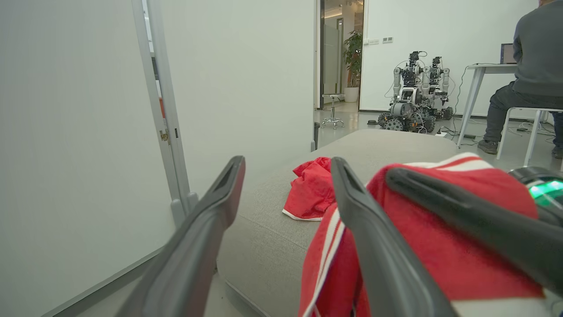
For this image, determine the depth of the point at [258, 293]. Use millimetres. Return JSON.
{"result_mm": 497}
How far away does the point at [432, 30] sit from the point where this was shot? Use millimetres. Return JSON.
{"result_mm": 3165}
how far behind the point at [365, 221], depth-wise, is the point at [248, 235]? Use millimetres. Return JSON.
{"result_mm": 437}
